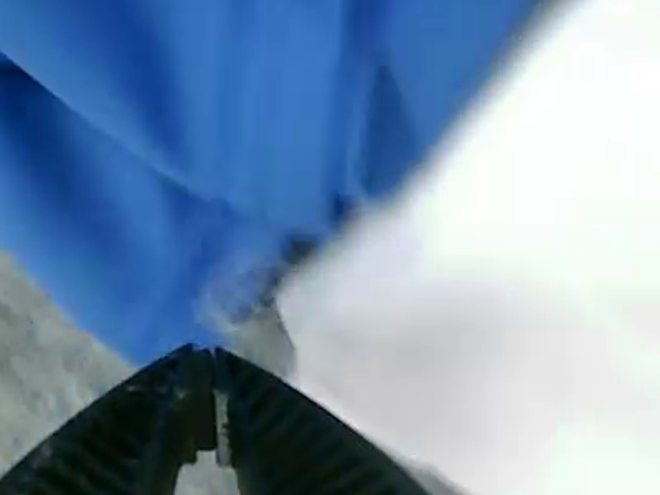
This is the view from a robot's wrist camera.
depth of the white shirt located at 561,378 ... 0.153 m
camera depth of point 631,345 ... 0.149 m
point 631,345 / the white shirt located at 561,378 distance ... 0.014 m
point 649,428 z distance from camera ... 0.158 m
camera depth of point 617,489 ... 0.166 m
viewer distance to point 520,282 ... 0.144 m
